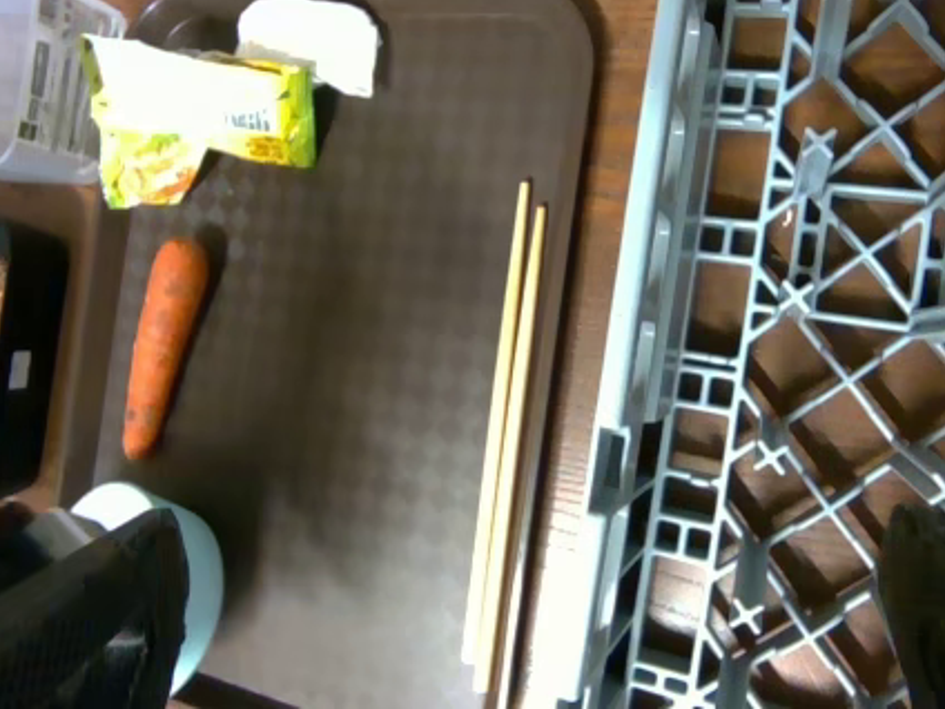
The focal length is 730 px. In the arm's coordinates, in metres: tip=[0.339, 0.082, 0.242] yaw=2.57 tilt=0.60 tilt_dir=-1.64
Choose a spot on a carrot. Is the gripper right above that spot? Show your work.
Carrot: pixel (179, 275)
Spot straight below the gripper: (711, 427)
Error right in the picture: about -0.285 m
Error up in the picture: about 0.076 m
Picture right, in the arm's axes = (cos(yaw), sin(yaw)) = (cos(2.57), sin(2.57)) = (-0.841, 0.541)
Picture up, in the arm's axes = (-sin(yaw), cos(yaw)) = (-0.541, -0.841)
Move = error right * picture right + error up * picture up = -0.285 * (-0.841, 0.541) + 0.076 * (-0.541, -0.841) = (0.199, -0.218) m
New position = tip + move = (0.339, 0.082) + (0.199, -0.218) = (0.538, -0.136) m
Length of the move = sqrt(0.199^2 + (-0.218)^2) = 0.295 m
Lined up (within 0.02 m)? 0.295 >= 0.02, so no
